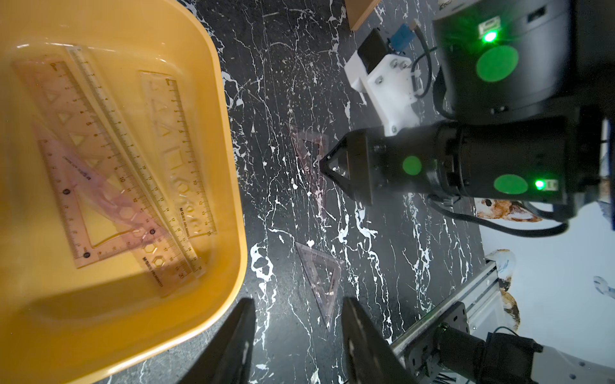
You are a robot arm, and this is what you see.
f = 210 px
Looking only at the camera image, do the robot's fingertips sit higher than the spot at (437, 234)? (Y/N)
N.
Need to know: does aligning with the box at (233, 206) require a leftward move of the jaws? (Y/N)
Y
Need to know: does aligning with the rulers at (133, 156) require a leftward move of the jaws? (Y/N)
Y
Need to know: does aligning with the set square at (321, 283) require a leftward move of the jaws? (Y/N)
N
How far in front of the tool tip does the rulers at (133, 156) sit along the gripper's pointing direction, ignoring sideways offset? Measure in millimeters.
Approx. 124 millimeters.
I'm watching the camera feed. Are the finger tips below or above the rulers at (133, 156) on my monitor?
Below.
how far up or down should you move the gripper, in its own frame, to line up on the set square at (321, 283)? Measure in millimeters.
Down 148 millimeters.
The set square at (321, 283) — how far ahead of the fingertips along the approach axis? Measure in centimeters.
Approx. 14.0 centimeters.
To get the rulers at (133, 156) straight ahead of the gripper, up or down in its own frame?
Up.
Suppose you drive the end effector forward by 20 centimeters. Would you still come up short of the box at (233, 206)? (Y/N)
N
